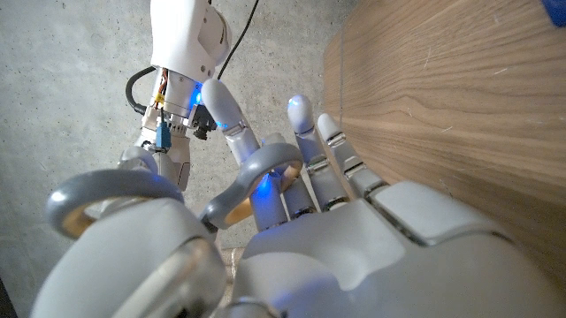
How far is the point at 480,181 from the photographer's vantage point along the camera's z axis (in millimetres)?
163

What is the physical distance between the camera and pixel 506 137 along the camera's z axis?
5.61 inches

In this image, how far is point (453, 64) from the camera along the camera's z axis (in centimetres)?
18.3

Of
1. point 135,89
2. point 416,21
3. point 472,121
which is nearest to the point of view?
point 472,121

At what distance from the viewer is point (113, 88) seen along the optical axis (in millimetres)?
744

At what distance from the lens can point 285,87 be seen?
2.398 feet

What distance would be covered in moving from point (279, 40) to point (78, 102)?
31.33 inches

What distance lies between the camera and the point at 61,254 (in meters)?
0.89

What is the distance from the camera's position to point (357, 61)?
404mm

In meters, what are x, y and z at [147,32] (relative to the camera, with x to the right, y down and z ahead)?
(-0.468, -0.432, 0.703)

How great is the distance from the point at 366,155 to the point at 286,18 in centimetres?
55.7

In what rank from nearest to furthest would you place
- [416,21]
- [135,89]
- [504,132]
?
[504,132]
[416,21]
[135,89]

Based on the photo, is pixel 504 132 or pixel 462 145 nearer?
pixel 504 132

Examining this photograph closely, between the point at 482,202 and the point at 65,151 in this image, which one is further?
the point at 65,151

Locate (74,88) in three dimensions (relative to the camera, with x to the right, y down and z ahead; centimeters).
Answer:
(-77.0, -26.1, 74.4)

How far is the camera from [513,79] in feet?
0.45

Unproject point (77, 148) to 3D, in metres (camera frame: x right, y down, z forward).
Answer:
(-0.810, -0.056, 0.794)

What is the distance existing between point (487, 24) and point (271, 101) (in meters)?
0.63

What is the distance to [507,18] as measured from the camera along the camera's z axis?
13.9 centimetres

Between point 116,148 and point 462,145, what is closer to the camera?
point 462,145

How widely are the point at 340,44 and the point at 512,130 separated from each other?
17.67 inches

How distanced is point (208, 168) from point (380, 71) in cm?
68.5

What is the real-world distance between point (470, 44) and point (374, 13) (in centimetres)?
21.1
